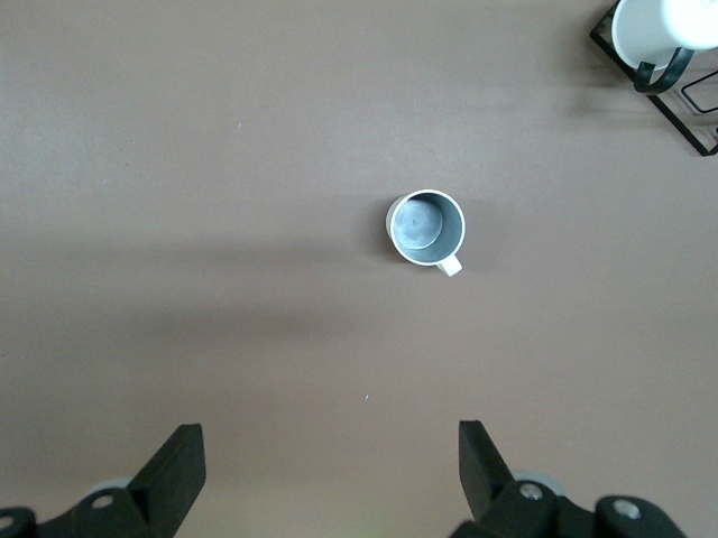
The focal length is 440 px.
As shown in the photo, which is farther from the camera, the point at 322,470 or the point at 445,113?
the point at 322,470

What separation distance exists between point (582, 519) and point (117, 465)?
27.49 inches

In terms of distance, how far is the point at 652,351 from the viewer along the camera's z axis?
1.996ft

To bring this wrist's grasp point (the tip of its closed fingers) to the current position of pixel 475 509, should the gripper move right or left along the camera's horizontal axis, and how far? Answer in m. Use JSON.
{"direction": "right", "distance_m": 0.045}

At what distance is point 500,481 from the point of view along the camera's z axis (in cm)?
11.3

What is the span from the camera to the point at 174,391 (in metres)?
0.603

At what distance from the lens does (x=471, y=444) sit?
0.131 metres

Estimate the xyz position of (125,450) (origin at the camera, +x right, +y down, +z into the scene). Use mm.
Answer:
(-340, 258, 618)

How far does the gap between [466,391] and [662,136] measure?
42.4 cm

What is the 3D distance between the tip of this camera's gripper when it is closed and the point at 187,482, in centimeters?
5.3

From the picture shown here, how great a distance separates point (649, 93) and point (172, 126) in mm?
551

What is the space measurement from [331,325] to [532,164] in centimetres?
33.8

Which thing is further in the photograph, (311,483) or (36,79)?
(311,483)

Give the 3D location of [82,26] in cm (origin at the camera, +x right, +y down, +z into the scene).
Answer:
(-33.4, -29.2, 51.4)

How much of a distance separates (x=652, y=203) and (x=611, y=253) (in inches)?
3.25

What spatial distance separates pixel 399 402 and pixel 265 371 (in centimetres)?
19.4

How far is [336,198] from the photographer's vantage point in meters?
0.559

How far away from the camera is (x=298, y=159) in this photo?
0.549m

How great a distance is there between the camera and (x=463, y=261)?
1.903ft

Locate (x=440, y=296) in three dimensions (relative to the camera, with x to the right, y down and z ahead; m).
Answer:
(0.106, 0.035, 0.587)

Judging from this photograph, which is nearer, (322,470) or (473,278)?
(473,278)

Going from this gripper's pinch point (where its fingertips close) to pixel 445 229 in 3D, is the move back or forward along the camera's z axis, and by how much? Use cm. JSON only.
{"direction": "forward", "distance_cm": 38.9}

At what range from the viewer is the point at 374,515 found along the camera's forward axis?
64.8 cm

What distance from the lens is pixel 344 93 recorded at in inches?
21.07

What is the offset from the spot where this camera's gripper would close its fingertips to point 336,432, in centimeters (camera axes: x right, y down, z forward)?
(-2.6, 17.2, 45.7)
